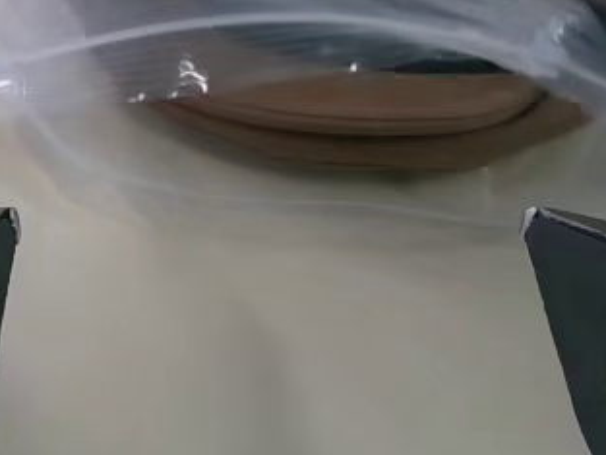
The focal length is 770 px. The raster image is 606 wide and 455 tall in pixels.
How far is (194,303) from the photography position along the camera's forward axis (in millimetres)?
172

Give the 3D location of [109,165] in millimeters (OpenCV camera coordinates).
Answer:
(-48, -15, 184)

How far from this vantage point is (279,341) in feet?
0.574

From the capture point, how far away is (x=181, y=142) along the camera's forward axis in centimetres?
19.5

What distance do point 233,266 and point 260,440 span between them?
0.139ft

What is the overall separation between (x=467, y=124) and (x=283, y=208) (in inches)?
2.24

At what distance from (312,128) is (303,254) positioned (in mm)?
32

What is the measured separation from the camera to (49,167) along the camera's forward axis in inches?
7.00

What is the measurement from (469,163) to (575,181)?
4.3 centimetres

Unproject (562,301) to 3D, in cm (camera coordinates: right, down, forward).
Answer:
(3.1, 0.9, 9.7)

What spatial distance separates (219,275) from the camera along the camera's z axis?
178mm

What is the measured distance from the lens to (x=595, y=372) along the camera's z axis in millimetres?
90

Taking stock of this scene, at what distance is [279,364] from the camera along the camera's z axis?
171 mm

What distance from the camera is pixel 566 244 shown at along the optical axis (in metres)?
0.096

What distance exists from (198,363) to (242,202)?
4.6 centimetres

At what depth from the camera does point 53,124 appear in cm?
18.5

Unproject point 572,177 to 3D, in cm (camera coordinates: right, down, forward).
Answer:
(8.2, -1.6, 24.5)
